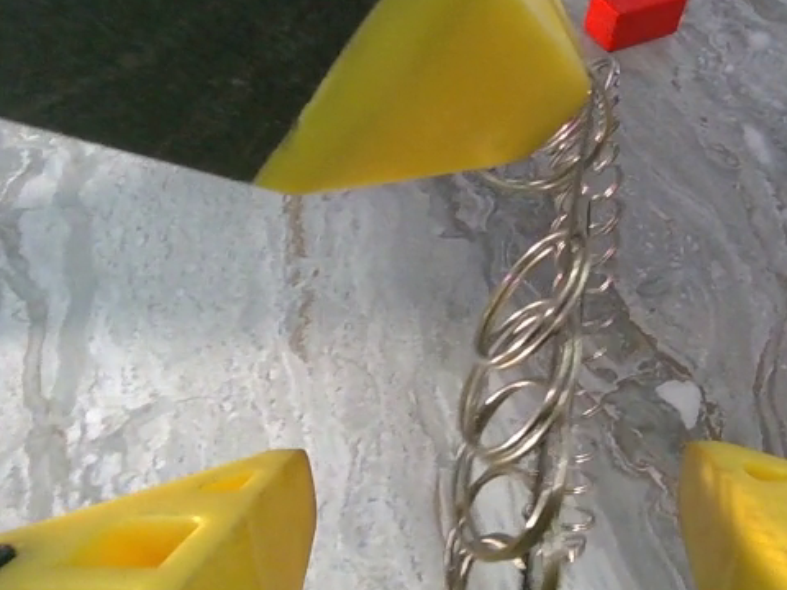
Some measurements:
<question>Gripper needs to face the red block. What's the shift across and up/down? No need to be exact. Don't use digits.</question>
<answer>Three inches to the right / one inch up</answer>
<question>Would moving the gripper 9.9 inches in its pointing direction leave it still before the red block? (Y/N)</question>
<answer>Y</answer>
